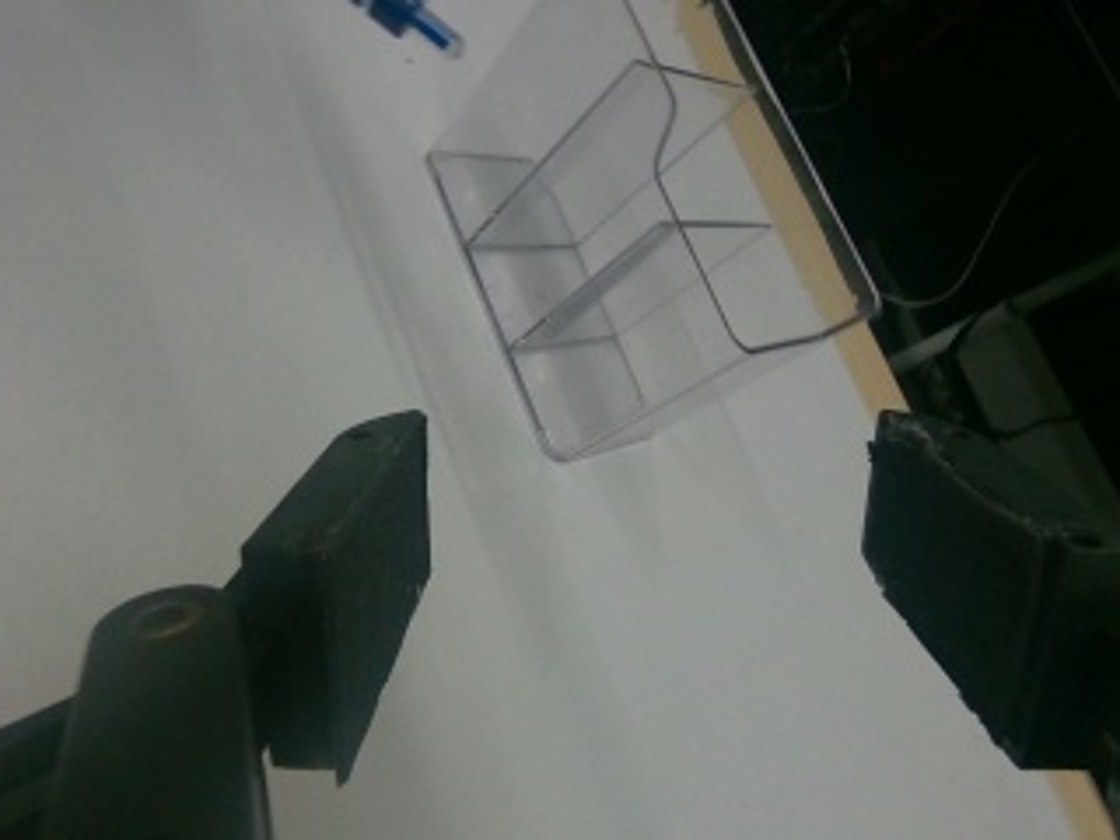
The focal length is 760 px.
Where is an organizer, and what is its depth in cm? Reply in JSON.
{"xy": [645, 292], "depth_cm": 21.0}
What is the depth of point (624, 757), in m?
0.225
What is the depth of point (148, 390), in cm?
18.4
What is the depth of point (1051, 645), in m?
0.068
